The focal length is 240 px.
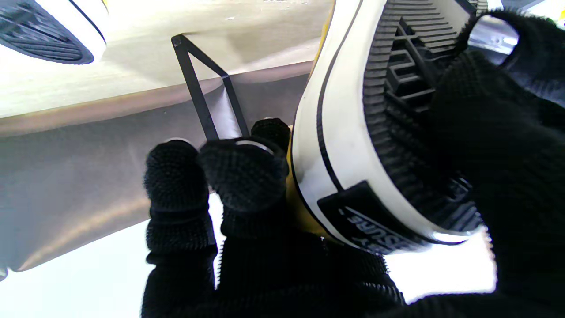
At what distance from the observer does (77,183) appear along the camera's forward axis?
39.0 centimetres

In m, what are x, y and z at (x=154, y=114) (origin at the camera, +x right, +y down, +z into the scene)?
(-0.249, -0.080, 0.448)

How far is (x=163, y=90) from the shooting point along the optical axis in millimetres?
431

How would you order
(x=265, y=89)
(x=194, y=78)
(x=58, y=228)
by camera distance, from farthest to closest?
(x=265, y=89) > (x=58, y=228) > (x=194, y=78)

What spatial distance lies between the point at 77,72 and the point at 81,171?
0.18 meters

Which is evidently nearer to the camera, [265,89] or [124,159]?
[124,159]

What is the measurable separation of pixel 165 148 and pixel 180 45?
26.4 cm

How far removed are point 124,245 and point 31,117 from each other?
0.24 meters

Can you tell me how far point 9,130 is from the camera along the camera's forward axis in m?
0.35

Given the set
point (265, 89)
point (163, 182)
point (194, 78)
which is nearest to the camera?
point (163, 182)

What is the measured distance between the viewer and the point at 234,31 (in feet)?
1.06

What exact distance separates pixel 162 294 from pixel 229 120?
0.44 m

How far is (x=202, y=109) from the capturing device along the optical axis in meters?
0.31

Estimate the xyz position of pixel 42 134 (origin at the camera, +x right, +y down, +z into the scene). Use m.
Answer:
(-0.388, -0.035, 0.374)

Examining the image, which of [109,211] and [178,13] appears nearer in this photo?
[178,13]

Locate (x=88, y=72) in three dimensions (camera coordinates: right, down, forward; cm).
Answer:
(-25.4, -10.7, 30.2)

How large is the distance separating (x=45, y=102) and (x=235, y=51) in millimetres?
279

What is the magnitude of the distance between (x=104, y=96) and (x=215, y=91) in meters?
0.19

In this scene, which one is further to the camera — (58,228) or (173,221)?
(58,228)

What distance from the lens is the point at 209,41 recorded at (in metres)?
0.33

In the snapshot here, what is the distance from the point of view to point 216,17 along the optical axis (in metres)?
0.28

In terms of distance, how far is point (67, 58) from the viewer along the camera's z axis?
0.530ft

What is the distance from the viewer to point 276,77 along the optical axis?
540 millimetres
